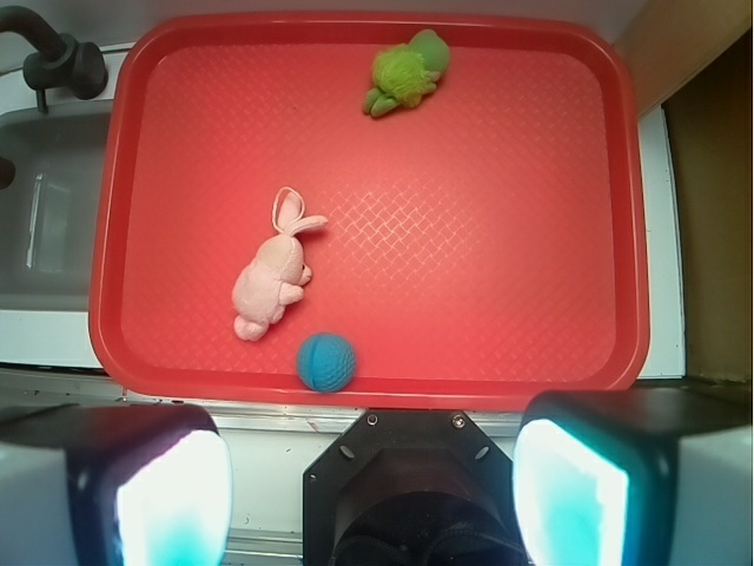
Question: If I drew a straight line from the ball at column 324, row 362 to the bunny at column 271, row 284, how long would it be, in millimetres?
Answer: ~68 mm

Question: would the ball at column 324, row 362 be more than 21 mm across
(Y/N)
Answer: Y

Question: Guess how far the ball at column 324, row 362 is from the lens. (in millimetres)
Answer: Close to 274 mm.

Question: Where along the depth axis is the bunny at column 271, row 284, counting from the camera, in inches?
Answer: Approximately 11.1 in.

